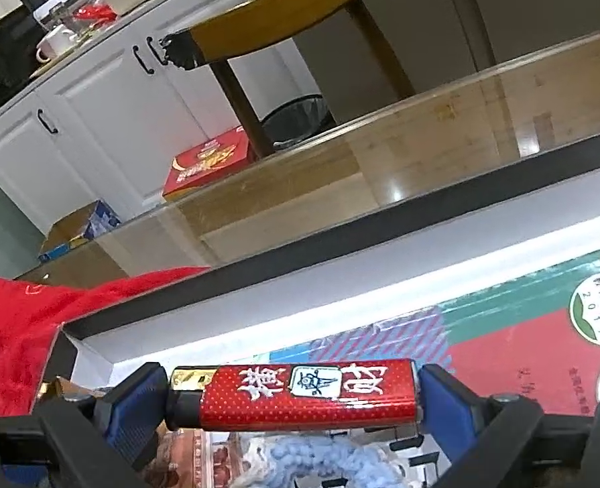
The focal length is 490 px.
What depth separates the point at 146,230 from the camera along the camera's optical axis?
0.38m

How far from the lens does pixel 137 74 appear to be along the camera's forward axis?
1.50m

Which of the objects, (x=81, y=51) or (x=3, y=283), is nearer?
(x=3, y=283)

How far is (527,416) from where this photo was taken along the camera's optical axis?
85mm

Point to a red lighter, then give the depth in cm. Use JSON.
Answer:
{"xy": [304, 393], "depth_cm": 13.1}

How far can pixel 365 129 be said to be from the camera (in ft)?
1.11

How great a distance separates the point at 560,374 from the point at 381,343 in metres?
0.07

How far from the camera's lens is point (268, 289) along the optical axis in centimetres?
21.2

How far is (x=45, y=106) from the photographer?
155.1cm

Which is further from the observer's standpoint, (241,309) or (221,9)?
(221,9)

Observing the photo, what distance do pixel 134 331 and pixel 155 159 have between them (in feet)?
5.23

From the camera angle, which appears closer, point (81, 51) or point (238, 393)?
point (238, 393)

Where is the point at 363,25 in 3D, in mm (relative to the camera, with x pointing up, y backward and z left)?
(393, -838, -116)

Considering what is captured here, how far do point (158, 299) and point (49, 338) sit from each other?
0.11 meters

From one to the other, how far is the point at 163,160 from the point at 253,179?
1465 mm

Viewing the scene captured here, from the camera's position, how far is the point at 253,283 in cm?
21.2

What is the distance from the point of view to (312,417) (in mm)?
127

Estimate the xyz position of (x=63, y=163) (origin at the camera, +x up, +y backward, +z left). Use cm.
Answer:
(30.4, -171.7, 88.7)
